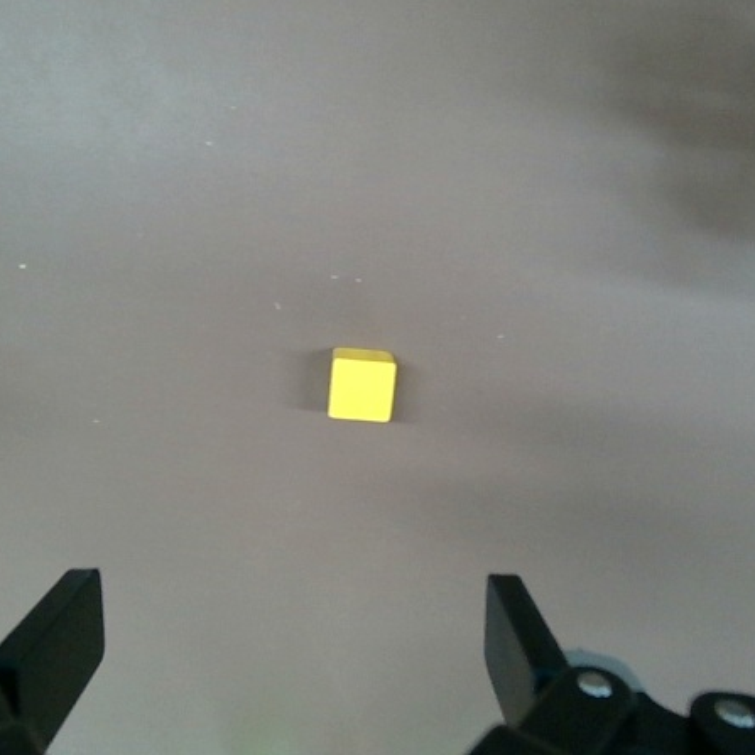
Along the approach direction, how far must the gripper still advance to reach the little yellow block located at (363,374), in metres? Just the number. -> 0.36
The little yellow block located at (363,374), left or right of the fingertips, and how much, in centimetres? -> 3 right
